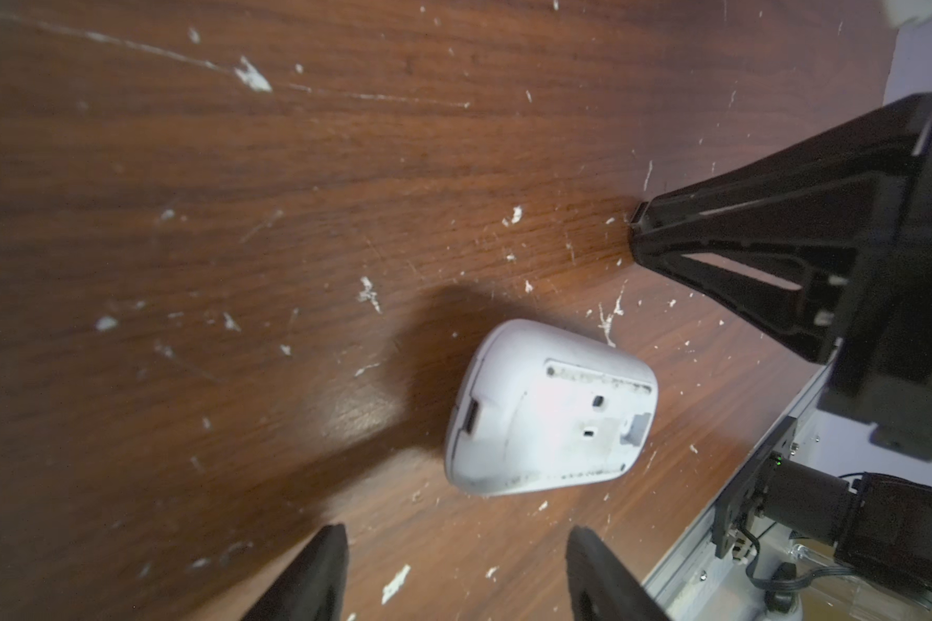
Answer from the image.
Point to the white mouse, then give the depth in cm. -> x=549, y=412, 11.5 cm
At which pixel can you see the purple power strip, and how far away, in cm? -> can't see any purple power strip
